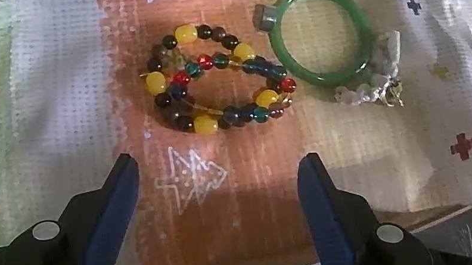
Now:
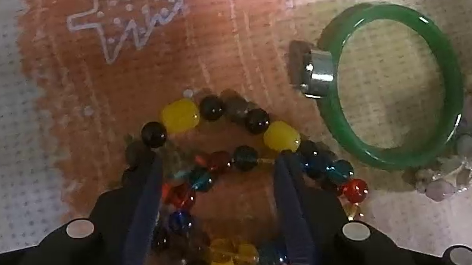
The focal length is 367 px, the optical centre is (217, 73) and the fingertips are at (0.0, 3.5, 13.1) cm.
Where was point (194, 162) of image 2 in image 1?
[191, 62]
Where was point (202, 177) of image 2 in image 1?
[195, 68]
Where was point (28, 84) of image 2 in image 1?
[99, 9]
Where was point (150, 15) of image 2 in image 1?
out of view
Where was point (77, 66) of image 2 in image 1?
[130, 2]
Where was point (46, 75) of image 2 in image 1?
[110, 5]
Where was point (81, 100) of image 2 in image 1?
[129, 22]
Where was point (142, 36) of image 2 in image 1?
out of view
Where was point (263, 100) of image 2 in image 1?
[235, 33]
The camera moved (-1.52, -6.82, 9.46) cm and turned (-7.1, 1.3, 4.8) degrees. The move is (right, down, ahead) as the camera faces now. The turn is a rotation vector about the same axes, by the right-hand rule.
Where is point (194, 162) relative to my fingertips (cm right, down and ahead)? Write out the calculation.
Match in image 1: (191, 62)
Lens distortion: small
Without the rotation = (191, 62) rotated by (7.1, -1.3, -4.8) degrees = (180, 19)
Disparity in y = 19 − 162 = -143 px
Pixels from centre = 19 − 73 = -54 px
Depth = (focal length × move down − pixels from centre × move ahead) ÷ disparity = (367 × (-6.82) − (-54) × 9.46) ÷ (-143) = (-2502.94 − (-510.84)) ÷ (-143) = -1992.1 ÷ (-143) = 13.9 cm
Right of the camera = (x − centre x) × depth ÷ focal length = (194 − 217) × 13.9 ÷ 367 = -0.9 cm
Down from the camera = (y − centre y) × depth ÷ focal length = (162 − 73) × 13.9 ÷ 367 = 3.4 cm
Offset = (right, down, depth) − fingertips = (-0.9, 3.4, 13.9) − (0.0, 3.5, 13.1) = (-0.9, -0.1, 0.8) cm
Is that point where the fingertips would close? maybe
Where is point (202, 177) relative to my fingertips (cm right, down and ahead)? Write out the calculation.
Match in image 1: (195, 68)
Lens distortion: small
Without the rotation = (195, 68) rotated by (7.1, -1.3, -4.8) degrees = (184, 24)
Disparity in y = 24 − 177 = -153 px
Pixels from centre = 24 − 73 = -49 px
Depth = (focal length × move down − pixels from centre × move ahead) ÷ disparity = (367 × (-6.82) − (-49) × 9.46) ÷ (-153) = (-2502.94 − (-463.54)) ÷ (-153) = -2039.4 ÷ (-153) = 13.3 cm
Right of the camera = (x − centre x) × depth ÷ focal length = (202 − 217) × 13.3 ÷ 367 = -0.5 cm
Down from the camera = (y − centre y) × depth ÷ focal length = (177 − 73) × 13.3 ÷ 367 = 3.8 cm
Offset = (right, down, depth) − fingertips = (-0.5, 3.8, 13.3) − (0.0, 3.5, 13.1) = (-0.5, 0.3, 0.2) cm
Is that point where the fingertips would close? yes
